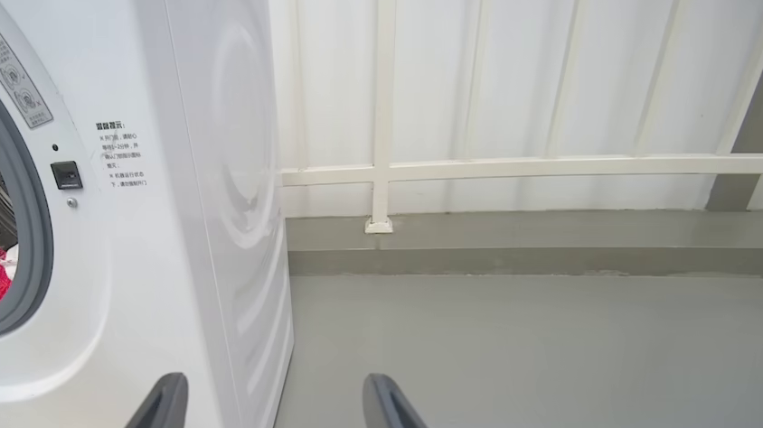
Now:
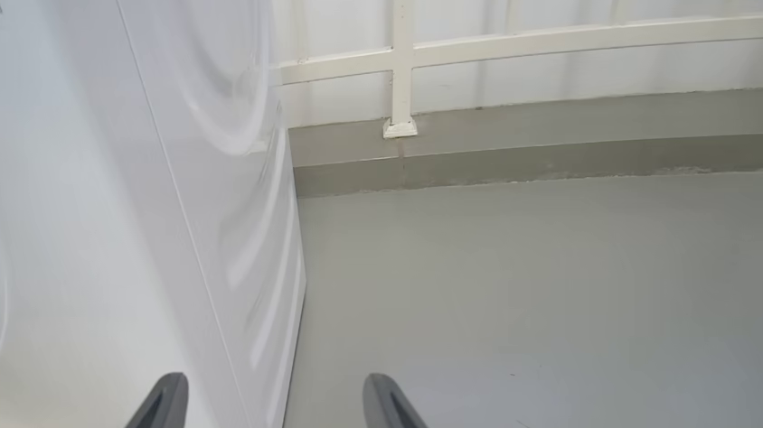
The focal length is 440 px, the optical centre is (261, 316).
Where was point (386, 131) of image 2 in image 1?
[367, 227]
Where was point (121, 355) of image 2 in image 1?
[166, 368]
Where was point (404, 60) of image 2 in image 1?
[383, 175]
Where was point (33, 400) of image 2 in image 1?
[96, 400]
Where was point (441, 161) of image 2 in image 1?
[412, 254]
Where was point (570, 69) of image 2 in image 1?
[520, 188]
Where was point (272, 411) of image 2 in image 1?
out of view
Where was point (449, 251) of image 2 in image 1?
[413, 326]
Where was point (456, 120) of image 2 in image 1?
[427, 222]
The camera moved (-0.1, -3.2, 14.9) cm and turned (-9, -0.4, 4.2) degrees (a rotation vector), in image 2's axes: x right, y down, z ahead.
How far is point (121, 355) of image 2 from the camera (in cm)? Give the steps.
Match in image 1: (166, 368)
Lens distortion: small
Without the rotation = (166, 368) rotated by (9, 0.4, -4.2) degrees = (171, 305)
Disparity in x = 171 - 121 = 50 px
Pixels from centre = 171 - 261 = -90 px
Depth = (focal length · move right - pixels from centre · move ahead) / disparity = (440 · (-0.1) - (-90) · 14.9) / 50 = (-44 - (-1341)) / 50 = 1297 / 50 = 25.9 cm
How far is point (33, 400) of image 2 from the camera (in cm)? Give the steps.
Match in image 1: (96, 400)
Lens distortion: small
Without the rotation = (96, 400) rotated by (9, 0.4, -4.2) degrees = (107, 341)
Disparity in x = 107 - 33 = 74 px
Pixels from centre = 107 - 261 = -154 px
Depth = (focal length · move right - pixels from centre · move ahead) / disparity = (440 · (-0.1) - (-154) · 14.9) / 74 = (-44 - (-2294.6)) / 74 = 2250.6 / 74 = 30.4 cm
